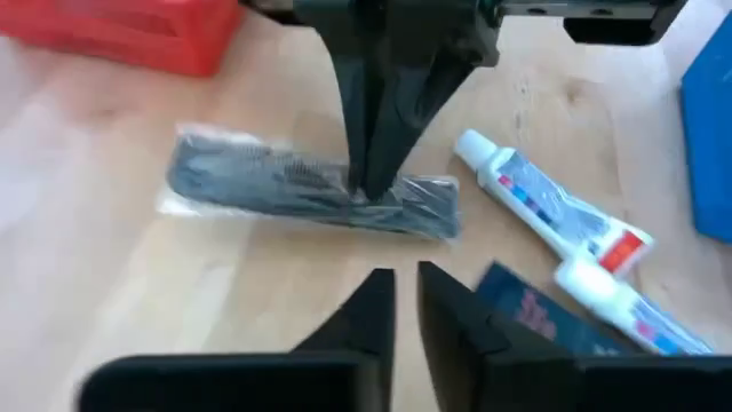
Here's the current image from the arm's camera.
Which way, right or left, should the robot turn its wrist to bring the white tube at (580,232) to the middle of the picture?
right
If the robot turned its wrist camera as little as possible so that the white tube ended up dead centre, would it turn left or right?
right
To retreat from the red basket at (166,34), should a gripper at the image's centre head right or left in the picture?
right
